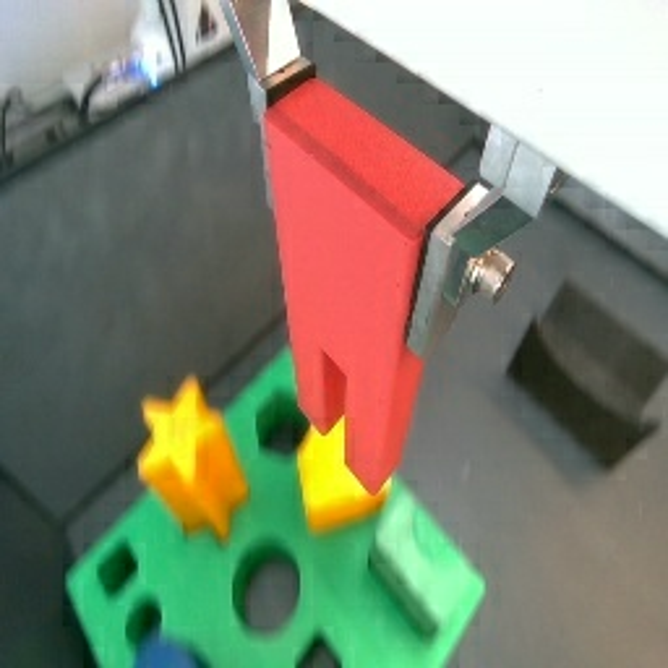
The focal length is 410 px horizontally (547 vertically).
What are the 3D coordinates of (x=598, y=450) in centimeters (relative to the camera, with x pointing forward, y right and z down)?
(39.2, 26.4, 8.2)

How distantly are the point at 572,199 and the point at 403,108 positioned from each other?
246mm

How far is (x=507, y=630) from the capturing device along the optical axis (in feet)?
1.11

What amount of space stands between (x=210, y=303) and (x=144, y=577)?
204 mm

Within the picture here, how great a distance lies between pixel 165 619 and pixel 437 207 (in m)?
0.30

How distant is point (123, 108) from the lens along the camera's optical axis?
372 mm

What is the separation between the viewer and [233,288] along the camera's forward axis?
1.452 ft

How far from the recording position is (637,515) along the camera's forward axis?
1.236ft

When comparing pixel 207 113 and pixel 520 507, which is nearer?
pixel 520 507

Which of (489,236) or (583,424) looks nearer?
(489,236)

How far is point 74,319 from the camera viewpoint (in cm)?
36.7

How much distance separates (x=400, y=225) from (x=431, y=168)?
2.1 cm

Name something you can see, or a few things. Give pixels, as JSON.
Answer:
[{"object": "board", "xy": [118, 588]}]

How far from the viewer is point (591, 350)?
17.44 inches

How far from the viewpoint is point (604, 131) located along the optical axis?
0.06 meters

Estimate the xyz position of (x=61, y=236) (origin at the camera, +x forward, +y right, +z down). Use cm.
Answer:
(35.6, -23.3, -6.7)

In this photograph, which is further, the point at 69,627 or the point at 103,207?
the point at 103,207

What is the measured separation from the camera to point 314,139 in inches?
5.10
